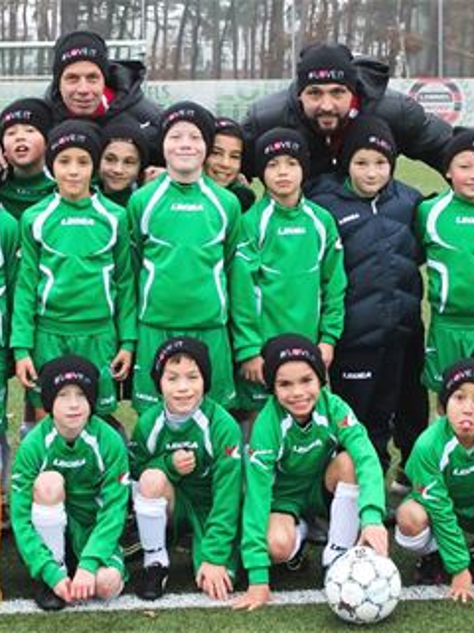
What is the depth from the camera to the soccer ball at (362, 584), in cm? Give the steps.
Opposite edges: (323, 584), (402, 584)
True size parallel to the image plane ≈ 24.8 cm
Apparent size = 402 - 323 = 79 px
Focal length ≈ 1190 px
Depth = focal length × true size / apparent size = 1190 × 24.8 / 79 = 373.6 cm
